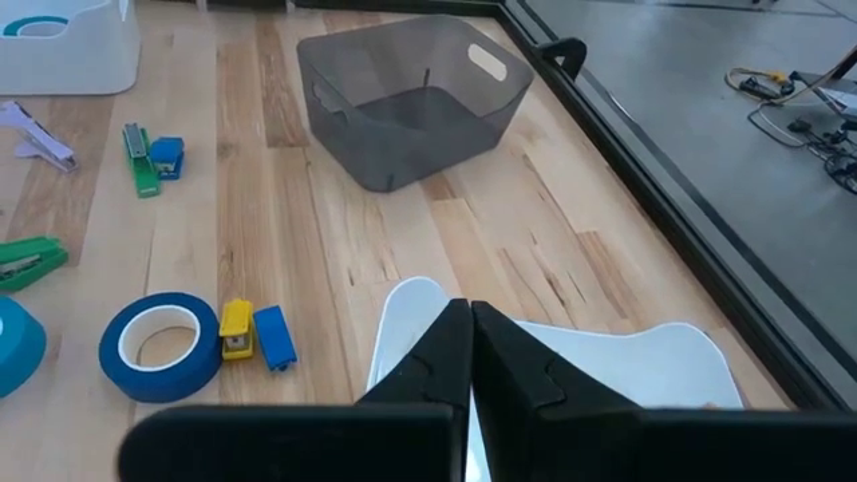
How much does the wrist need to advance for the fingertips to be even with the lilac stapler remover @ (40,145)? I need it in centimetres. 24.1
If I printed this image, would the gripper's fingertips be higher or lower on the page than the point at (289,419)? higher
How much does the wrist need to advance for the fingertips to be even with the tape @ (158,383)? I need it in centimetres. 10.0
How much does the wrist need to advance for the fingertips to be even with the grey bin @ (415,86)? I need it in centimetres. 44.4
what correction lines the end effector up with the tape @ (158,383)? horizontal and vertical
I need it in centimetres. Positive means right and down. (-15.9, 10.1)
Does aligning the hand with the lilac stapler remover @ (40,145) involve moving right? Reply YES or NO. NO
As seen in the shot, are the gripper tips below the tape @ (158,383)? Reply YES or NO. NO
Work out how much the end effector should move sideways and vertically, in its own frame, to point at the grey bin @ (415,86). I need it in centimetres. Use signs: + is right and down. (-2.6, -4.9)
